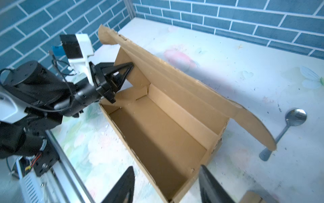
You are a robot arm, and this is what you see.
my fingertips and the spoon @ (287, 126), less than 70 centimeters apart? yes
